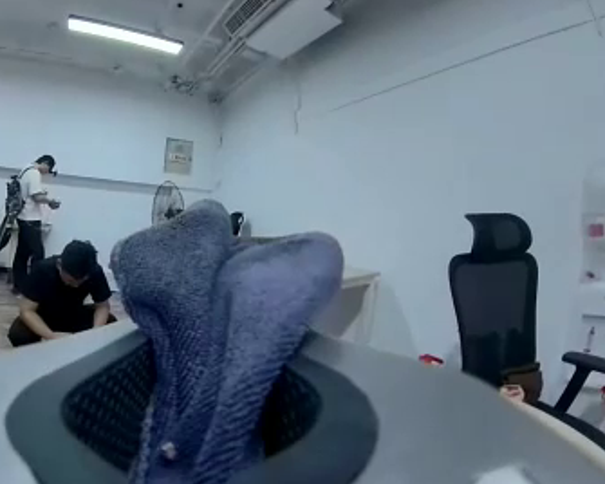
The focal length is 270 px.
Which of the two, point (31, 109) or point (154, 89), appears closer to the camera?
point (31, 109)

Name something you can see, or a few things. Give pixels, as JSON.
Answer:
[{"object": "dark blue cloth", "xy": [221, 259]}]

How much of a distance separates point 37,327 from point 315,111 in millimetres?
2936

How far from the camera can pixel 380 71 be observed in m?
2.11

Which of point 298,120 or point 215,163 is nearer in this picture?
point 298,120

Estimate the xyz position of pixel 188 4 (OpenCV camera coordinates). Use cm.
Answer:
(-103.8, -259.1, 208.0)

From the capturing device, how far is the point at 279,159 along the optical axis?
3.10 m

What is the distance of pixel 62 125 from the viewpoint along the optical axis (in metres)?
2.45

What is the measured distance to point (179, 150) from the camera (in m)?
3.75

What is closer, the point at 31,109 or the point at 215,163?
the point at 31,109

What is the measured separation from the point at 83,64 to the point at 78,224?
2.42 metres

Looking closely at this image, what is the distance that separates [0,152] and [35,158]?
51.0 cm

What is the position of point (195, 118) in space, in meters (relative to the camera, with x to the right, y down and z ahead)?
(-1.629, -1.991, 3.842)

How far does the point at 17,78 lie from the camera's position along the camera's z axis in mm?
1812

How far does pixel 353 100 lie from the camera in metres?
2.33

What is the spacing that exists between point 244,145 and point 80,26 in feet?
8.43

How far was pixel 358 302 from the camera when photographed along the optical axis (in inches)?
94.49

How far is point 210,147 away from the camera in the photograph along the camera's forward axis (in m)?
4.10
